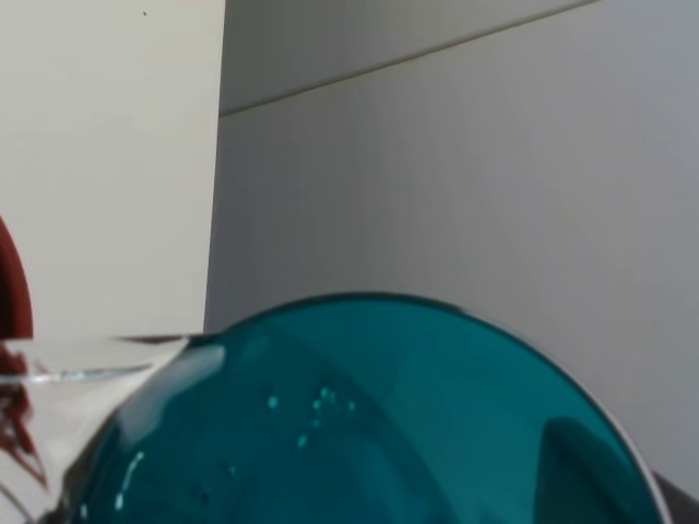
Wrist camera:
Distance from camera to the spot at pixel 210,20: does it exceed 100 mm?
yes
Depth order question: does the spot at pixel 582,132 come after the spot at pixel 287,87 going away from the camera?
no
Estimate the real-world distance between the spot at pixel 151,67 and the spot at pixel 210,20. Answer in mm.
49 mm
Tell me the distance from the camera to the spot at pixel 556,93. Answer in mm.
345 mm
